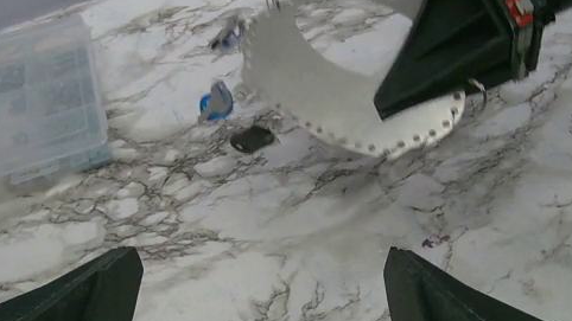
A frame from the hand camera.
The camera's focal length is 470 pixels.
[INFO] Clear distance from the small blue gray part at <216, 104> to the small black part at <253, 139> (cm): 2.8
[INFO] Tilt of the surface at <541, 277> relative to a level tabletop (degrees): 0
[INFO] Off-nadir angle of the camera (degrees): 39
